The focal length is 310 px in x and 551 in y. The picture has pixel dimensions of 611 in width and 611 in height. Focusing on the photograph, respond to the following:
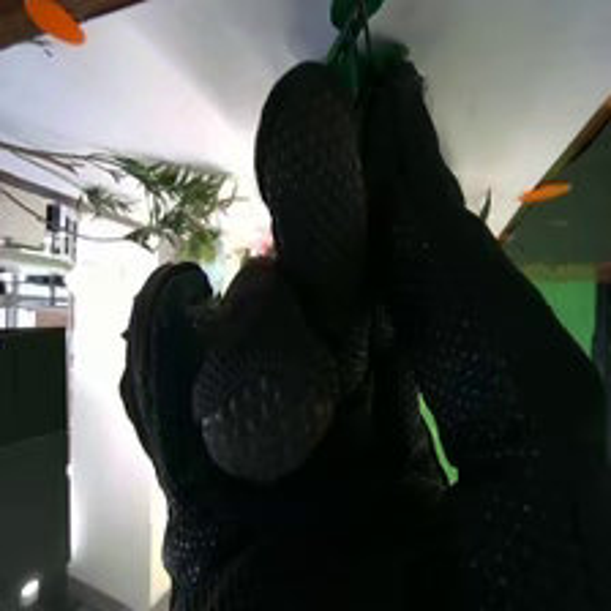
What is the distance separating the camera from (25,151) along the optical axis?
0.518 ft

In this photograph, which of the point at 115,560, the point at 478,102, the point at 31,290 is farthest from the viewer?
the point at 31,290

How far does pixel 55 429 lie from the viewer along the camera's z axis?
0.80m

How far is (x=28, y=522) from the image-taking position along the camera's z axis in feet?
2.43

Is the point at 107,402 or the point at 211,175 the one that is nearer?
the point at 211,175

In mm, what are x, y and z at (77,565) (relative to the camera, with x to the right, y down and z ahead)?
(-2407, 1541, 3188)

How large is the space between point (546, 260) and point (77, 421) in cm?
401.9

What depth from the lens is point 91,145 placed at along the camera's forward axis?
14.8cm

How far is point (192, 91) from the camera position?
0.11 metres

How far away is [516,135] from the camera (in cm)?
12.0

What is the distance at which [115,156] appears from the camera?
15.7cm

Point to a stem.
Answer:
(358, 28)

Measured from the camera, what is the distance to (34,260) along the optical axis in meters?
0.64

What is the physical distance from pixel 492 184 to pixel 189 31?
14.6 cm

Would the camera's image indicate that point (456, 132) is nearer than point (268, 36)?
No

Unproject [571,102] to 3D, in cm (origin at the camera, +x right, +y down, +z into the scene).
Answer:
(8.8, -3.8, 10.2)

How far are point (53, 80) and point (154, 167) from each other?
5.3cm
